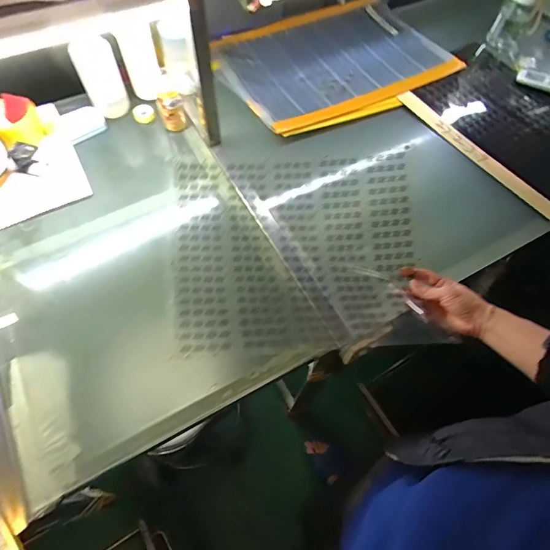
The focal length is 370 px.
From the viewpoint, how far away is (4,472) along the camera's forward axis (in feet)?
1.633

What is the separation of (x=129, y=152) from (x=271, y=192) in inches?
19.56

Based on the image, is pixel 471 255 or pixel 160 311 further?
pixel 471 255

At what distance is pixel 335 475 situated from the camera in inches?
47.33

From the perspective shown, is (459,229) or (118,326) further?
(459,229)

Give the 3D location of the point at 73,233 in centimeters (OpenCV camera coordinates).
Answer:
(-36.7, -7.6, 67.3)

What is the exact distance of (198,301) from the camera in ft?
1.609

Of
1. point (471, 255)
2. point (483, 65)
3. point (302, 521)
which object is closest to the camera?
point (471, 255)

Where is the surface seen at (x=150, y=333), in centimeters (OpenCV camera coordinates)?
(-20.7, 9.6, 61.3)

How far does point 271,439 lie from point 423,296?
2.912 ft

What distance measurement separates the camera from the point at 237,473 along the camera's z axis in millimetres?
1228

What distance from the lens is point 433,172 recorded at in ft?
2.182

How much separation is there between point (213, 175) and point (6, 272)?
1.336 ft

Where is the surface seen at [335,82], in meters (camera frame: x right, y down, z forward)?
(0.150, -0.476, 0.912)

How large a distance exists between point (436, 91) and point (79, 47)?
0.806m

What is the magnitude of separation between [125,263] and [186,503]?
0.928 metres

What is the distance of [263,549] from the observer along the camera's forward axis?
1.169m

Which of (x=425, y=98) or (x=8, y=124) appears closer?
(x=8, y=124)

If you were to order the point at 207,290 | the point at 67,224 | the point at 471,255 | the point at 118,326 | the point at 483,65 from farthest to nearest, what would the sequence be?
the point at 483,65
the point at 471,255
the point at 67,224
the point at 118,326
the point at 207,290

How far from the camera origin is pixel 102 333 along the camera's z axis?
0.590 m

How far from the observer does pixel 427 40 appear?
999mm

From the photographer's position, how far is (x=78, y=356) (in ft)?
1.883

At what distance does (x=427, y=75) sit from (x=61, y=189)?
92.0 cm
